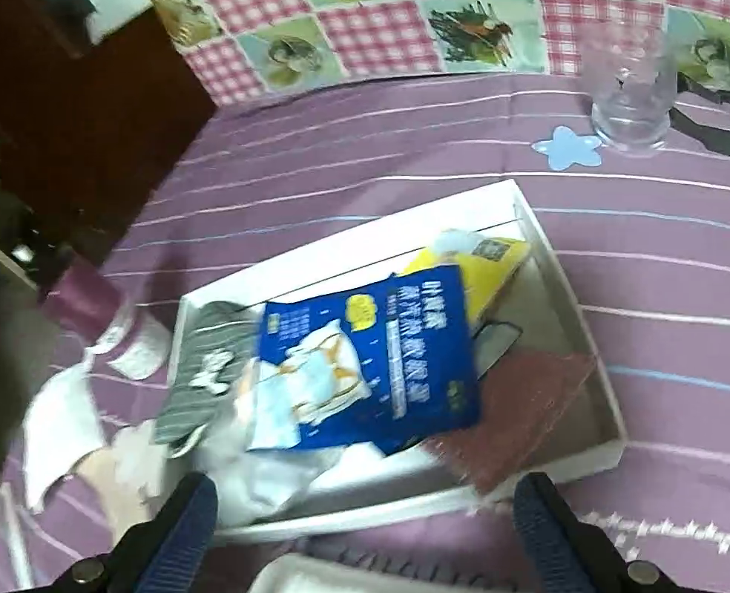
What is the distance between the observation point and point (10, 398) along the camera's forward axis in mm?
1619

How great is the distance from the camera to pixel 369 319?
0.821ft

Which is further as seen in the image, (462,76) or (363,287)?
(462,76)

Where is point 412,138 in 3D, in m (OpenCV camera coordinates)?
(0.047, -0.157, 0.431)

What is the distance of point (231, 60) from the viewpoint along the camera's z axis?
54.6cm

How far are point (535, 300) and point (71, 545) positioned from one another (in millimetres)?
420

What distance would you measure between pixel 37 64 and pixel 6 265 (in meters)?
1.38

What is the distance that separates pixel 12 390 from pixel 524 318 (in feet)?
7.40

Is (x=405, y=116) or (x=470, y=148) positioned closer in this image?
(x=470, y=148)

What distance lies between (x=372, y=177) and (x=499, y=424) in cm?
28.7

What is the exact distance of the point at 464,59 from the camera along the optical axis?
18.16 inches

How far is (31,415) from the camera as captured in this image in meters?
0.40

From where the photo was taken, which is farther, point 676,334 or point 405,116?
point 405,116

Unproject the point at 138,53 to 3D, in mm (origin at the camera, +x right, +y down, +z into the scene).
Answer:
(-356, -403, 593)

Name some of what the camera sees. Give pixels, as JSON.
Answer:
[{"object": "clear glass", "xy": [629, 93]}]

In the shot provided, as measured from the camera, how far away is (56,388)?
400mm

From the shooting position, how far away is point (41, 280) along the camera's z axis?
27.7cm

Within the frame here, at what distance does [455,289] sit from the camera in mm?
246
